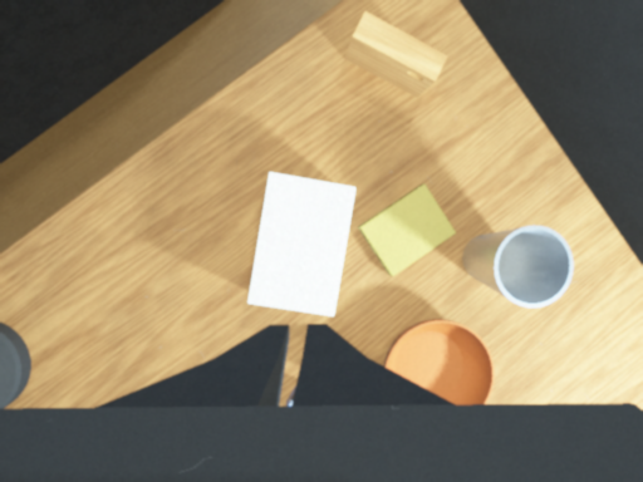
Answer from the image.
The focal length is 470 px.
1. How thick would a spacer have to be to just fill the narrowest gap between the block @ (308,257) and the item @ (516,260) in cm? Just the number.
12
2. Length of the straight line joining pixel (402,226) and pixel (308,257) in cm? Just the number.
11
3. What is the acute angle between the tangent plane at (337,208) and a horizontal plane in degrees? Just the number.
0
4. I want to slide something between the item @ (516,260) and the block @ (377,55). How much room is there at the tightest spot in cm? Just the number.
14
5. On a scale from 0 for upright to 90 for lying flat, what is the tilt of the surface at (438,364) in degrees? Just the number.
90
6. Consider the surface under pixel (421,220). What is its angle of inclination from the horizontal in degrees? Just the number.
0
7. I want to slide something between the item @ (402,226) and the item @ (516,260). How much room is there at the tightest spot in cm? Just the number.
2
